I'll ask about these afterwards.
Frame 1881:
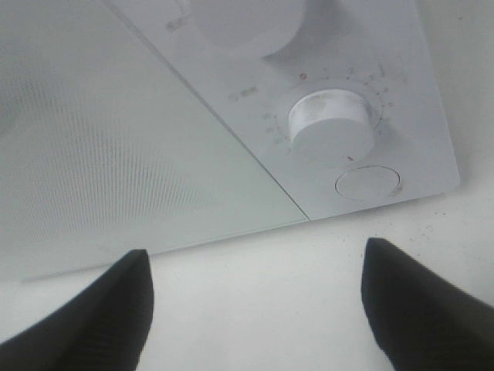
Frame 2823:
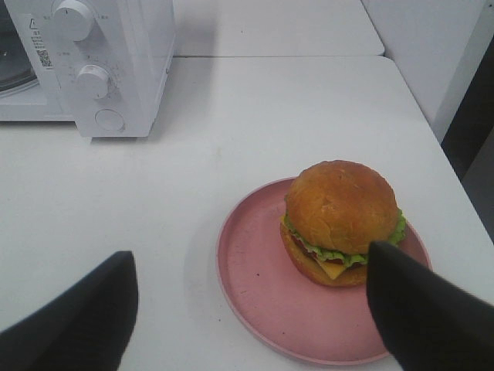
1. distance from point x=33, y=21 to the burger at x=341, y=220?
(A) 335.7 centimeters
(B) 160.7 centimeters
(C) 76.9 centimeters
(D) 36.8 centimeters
(D)
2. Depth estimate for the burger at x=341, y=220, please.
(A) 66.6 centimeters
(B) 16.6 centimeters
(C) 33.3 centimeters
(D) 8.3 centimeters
(C)
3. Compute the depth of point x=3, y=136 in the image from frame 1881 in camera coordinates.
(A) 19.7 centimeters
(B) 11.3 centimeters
(A)
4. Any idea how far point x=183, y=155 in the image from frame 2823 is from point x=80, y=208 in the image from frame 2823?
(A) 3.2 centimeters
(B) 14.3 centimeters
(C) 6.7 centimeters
(B)
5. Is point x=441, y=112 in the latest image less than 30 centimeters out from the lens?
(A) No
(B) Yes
(A)
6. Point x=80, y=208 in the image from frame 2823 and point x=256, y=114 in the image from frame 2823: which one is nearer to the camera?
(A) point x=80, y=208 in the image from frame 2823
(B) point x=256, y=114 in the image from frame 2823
(A)
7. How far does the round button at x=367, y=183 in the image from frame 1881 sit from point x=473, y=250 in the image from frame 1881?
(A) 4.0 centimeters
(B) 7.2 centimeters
(B)
